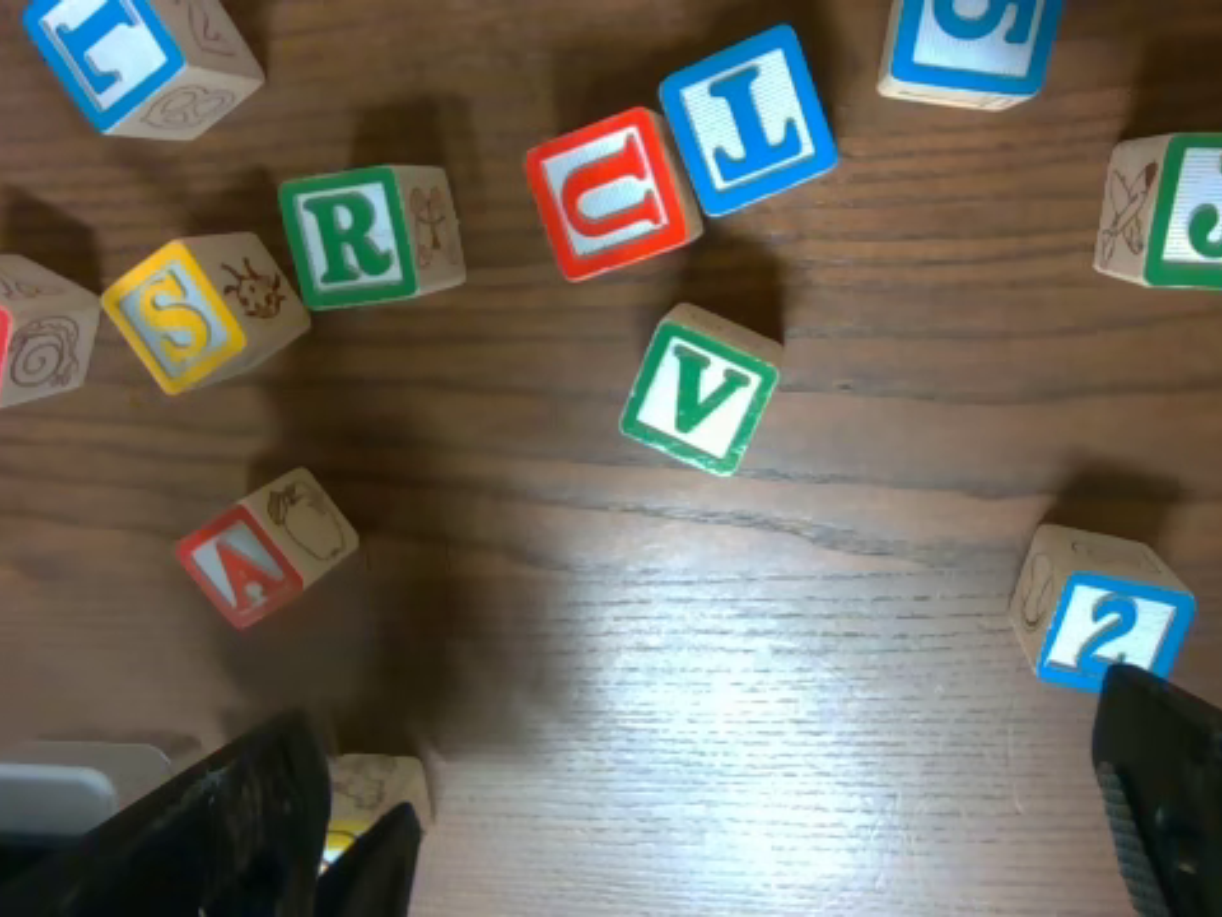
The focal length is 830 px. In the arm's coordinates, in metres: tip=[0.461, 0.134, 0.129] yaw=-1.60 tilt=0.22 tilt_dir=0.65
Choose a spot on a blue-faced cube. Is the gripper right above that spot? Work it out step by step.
Blue-faced cube: at (1101, 610)
Spot straight below the gripper: (753, 456)
Offset right in the image ≈ 0.084 m
Offset up in the image ≈ -0.026 m
Image right, in the arm's axes = (cos(yaw), sin(yaw)) = (cos(-1.60), sin(-1.60)) = (-0.029, -1.000)
Image up, in the arm's axes = (-sin(yaw), cos(yaw)) = (1.000, -0.029)
Move = offset right × image right + offset up × image up = 0.084 × (-0.029, -1.000) + (-0.026) × (1.000, -0.029) = (-0.028, -0.083) m
Target = tip + move = (0.461, 0.134) + (-0.028, -0.083) = (0.433, 0.051) m
Length of the move = √((-0.028)² + (-0.083)²) = 0.088 m
Lined up (within 0.02 m)? 0.088 ≥ 0.02, so no
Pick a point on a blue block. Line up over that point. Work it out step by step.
Blue block: at (971, 47)
Spot straight below the gripper: (753, 456)
Offset right in the image ≈ 0.042 m
Offset up in the image ≈ 0.094 m
Image right, in the arm's axes = (cos(yaw), sin(yaw)) = (cos(-1.60), sin(-1.60)) = (-0.029, -1.000)
Image up, in the arm's axes = (-sin(yaw), cos(yaw)) = (1.000, -0.029)
Move = offset right × image right + offset up × image up = 0.042 × (-0.029, -1.000) + 0.094 × (1.000, -0.029) = (0.093, -0.045) m
Target = tip + move = (0.461, 0.134) + (0.093, -0.045) = (0.554, 0.089) m
Length of the move = √(0.093² + (-0.045)²) = 0.103 m
Lined up to begin with (within 0.02 m)? 0.103 ≥ 0.02, so no
